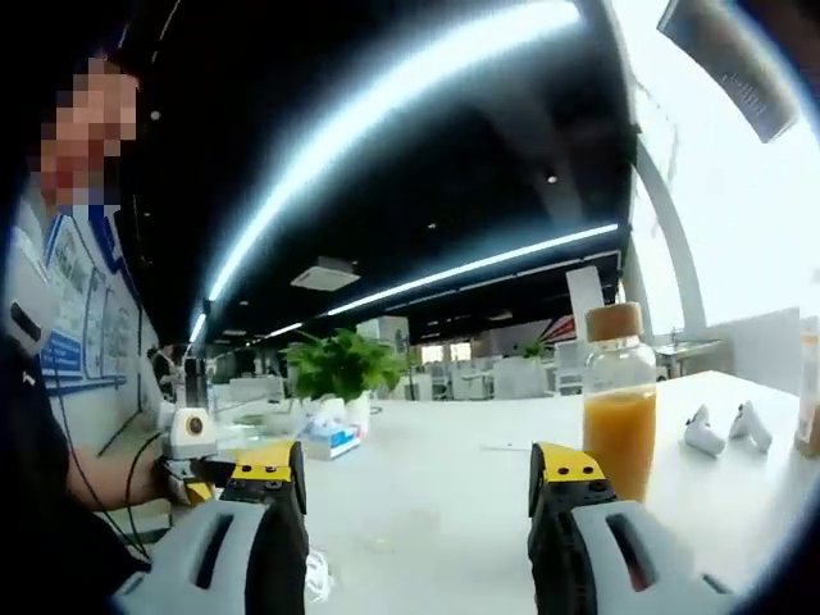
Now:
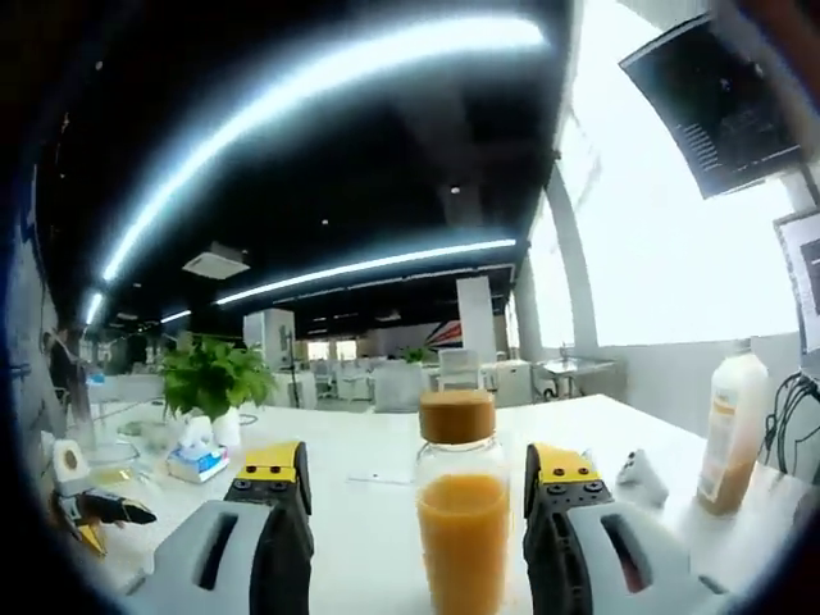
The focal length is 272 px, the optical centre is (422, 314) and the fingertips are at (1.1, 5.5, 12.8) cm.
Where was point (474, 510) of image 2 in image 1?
[626, 403]
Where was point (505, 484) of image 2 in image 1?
[651, 382]
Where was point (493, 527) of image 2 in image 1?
[643, 422]
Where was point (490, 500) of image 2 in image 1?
[639, 394]
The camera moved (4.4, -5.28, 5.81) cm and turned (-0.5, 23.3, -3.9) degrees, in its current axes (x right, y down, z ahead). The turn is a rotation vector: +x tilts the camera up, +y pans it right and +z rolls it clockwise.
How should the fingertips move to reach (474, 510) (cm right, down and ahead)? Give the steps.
Match in image 1: (626, 403)
Lens distortion: too large to triangulate
Estimated depth ≈ 13.3 cm
Right of the camera ≈ 3.2 cm
Down from the camera ≈ 12.0 cm
From the fingertips = (right, down, depth) − fingertips = (3.2, 12.0, 13.3) − (1.1, 5.5, 12.8) = (2.1, 6.5, 0.5) cm
Would the fingertips close on that exact spot? no
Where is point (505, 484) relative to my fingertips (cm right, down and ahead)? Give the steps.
Match in image 1: (651, 382)
Lens distortion: too large to triangulate
Estimated depth ≈ 14.6 cm
Right of the camera ≈ 5.4 cm
Down from the camera ≈ 11.1 cm
From the fingertips = (right, down, depth) − fingertips = (5.4, 11.1, 14.6) − (1.1, 5.5, 12.8) = (4.3, 5.6, 1.8) cm
Would the fingertips close on that exact spot? no
